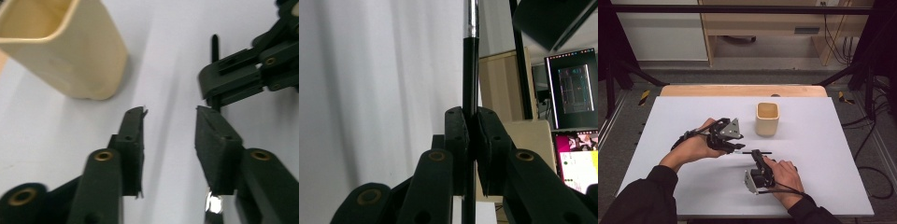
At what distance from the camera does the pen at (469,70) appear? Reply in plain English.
95 millimetres or so.
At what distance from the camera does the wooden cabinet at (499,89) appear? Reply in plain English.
1420 millimetres or so.
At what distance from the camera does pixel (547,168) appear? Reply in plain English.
62 millimetres or so.
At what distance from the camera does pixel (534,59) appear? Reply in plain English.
1705 millimetres or so.
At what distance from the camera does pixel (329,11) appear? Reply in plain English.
113 millimetres or so.
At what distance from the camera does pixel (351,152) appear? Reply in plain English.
115 millimetres or so.
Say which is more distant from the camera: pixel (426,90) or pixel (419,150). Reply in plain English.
Pixel (426,90) is deeper.
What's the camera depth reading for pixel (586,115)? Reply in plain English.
The camera is 1552 millimetres from pixel (586,115).
